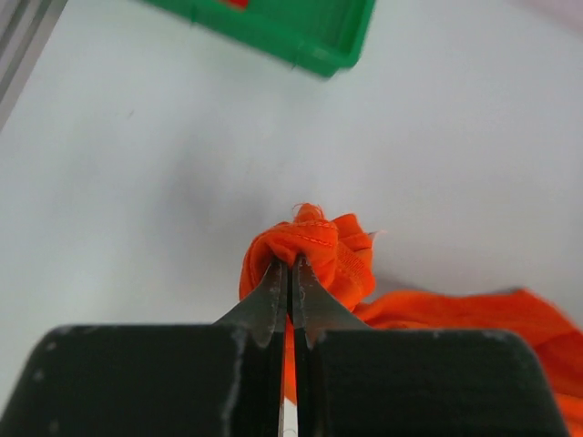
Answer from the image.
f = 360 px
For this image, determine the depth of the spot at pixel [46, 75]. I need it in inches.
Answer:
14.0 inches.
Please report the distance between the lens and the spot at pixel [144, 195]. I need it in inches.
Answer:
14.4 inches.
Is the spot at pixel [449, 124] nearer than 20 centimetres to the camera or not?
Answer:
No.
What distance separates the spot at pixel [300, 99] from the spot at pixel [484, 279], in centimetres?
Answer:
31.2 centimetres.
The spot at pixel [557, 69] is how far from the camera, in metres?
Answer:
0.501 metres.
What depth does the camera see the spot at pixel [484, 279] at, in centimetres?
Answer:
42.9 centimetres.
